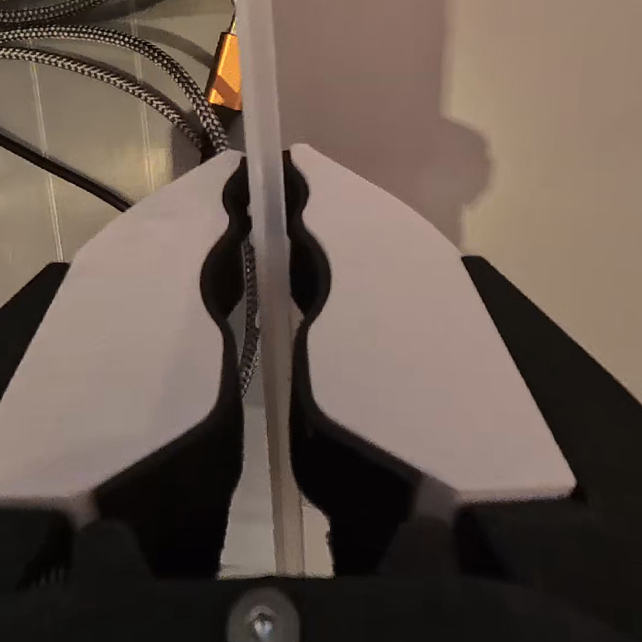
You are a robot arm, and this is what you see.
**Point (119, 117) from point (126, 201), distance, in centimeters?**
2.7 centimetres

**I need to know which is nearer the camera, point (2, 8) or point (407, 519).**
point (407, 519)

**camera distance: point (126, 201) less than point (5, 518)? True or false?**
false

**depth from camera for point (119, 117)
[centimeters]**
18.4 centimetres

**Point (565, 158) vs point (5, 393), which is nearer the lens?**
point (5, 393)

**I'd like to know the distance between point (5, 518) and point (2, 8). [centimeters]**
16.8 centimetres

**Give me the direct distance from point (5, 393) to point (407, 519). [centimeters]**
4.8 centimetres

